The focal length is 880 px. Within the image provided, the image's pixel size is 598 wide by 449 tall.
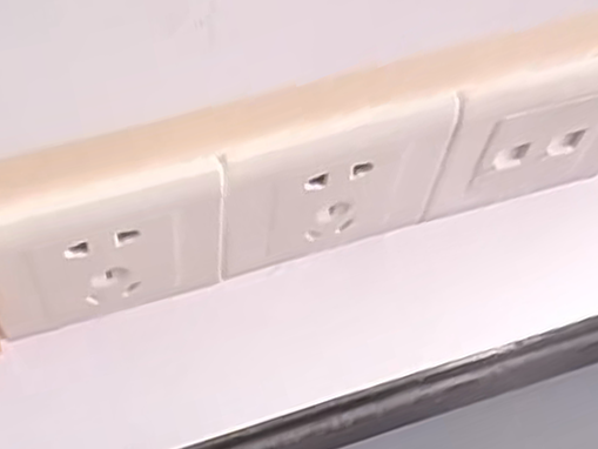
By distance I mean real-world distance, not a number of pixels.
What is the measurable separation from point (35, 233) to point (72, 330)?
341 mm

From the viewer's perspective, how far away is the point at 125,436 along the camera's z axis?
2.042 feet

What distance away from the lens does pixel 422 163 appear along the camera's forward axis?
0.33m

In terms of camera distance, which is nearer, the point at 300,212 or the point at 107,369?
the point at 300,212

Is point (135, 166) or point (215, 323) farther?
point (215, 323)

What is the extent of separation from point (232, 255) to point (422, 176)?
0.258 feet

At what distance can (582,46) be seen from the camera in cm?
31.7

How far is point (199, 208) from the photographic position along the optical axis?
0.30 meters

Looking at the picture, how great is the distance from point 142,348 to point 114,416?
2.05 inches

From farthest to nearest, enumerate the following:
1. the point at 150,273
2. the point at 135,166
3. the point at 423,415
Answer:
1. the point at 423,415
2. the point at 150,273
3. the point at 135,166

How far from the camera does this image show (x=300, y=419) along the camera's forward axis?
58.3 cm

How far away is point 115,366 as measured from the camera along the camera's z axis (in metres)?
0.62

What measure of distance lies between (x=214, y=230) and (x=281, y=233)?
3.3 cm

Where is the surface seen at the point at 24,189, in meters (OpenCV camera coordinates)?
(-0.084, -0.011, 0.267)

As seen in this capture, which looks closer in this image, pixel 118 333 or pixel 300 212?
pixel 300 212

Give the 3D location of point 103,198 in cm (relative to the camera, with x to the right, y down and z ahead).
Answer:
(-6.3, -0.9, 28.1)

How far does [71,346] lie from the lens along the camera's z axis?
2.003ft

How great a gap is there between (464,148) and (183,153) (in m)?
0.11

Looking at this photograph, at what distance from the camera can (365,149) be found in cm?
31.2

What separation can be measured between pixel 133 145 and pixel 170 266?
0.205 ft

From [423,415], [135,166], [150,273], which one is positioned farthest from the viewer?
[423,415]

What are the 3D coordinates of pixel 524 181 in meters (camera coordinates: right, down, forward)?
(0.093, -0.018, 0.372)

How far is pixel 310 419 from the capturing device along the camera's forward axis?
585 mm
